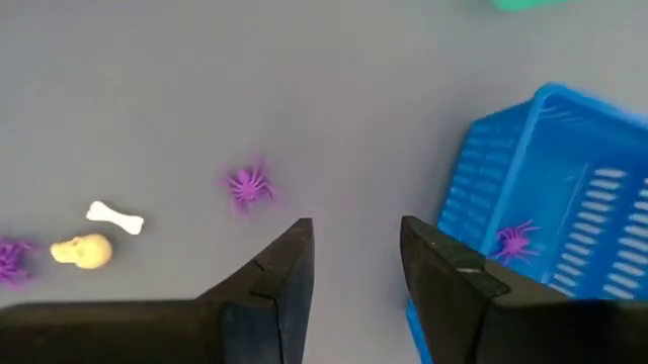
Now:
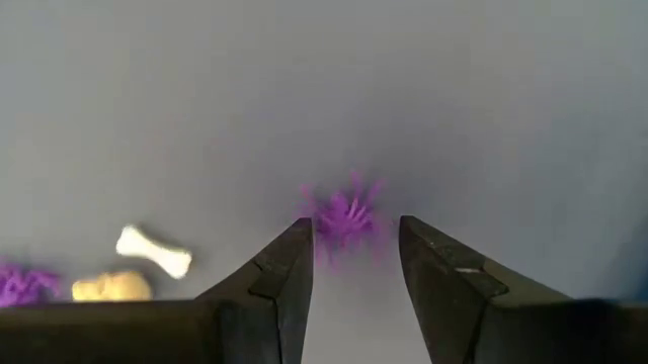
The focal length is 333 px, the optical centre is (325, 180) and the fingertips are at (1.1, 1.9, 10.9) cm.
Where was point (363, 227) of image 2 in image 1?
[259, 189]
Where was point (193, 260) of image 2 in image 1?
[145, 222]
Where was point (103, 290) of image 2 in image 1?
[77, 249]
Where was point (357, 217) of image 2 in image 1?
[256, 184]
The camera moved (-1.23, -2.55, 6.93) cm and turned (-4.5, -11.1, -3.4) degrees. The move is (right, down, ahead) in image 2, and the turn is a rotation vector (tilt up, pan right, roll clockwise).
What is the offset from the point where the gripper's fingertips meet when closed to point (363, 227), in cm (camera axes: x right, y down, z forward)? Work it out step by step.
Same point in image 1: (259, 189)
Lens distortion: small
Corrected for the turn = (259, 189) rotated by (4.5, 11.1, 3.4) degrees = (325, 161)
Disparity in y = 161 - 227 = -66 px
Pixels from centre = 161 - 180 = -19 px
Depth = (focal length * move down - pixels from centre * move ahead) / disparity = (333 * (-2.55) - (-19) * 6.93) / (-66) = (-849.15 - (-131.67)) / (-66) = -717.48 / (-66) = 10.9 cm
Right of the camera = (x - centre x) * depth / focal length = (363 - 325) * 10.9 / 333 = 1.2 cm
Down from the camera = (y - centre y) * depth / focal length = (227 - 180) * 10.9 / 333 = 1.5 cm
Offset = (right, down, depth) - fingertips = (1.2, 1.5, 10.9) - (1.1, 1.9, 10.9) = (0.1, -0.4, 0.0) cm
Is that point where the fingertips would close? yes
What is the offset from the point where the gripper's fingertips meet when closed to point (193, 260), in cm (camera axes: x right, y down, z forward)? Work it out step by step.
Same point in image 1: (145, 222)
Lens distortion: small
Corrected for the turn = (145, 222) rotated by (4.5, 11.1, 3.4) degrees = (221, 185)
Disparity in y = 185 - 260 = -75 px
Pixels from centre = 185 - 180 = 5 px
Depth = (focal length * move down - pixels from centre * move ahead) / disparity = (333 * (-2.55) - 5 * 6.93) / (-75) = (-849.15 - 34.65) / (-75) = -883.8 / (-75) = 11.8 cm
Right of the camera = (x - centre x) * depth / focal length = (193 - 325) * 11.8 / 333 = -4.7 cm
Down from the camera = (y - centre y) * depth / focal length = (260 - 180) * 11.8 / 333 = 2.8 cm
Offset = (right, down, depth) - fingertips = (-4.7, 2.8, 11.8) - (1.1, 1.9, 10.9) = (-5.8, 0.9, 0.9) cm
Is that point where the fingertips would close? no
